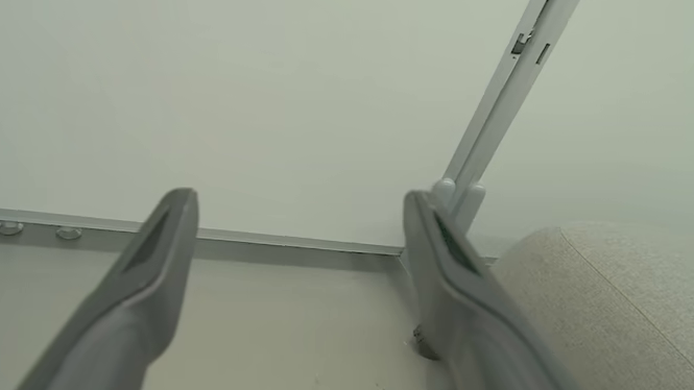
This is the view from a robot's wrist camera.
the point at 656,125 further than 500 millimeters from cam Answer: yes
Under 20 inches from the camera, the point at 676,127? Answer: no
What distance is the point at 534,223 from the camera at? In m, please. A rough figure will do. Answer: Roughly 1.00 meters.
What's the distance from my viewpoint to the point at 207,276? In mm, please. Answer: Somewhere near 793 millimeters.
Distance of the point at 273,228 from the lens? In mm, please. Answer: That's 815 millimeters.
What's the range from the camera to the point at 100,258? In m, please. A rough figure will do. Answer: It's 0.74 meters away.
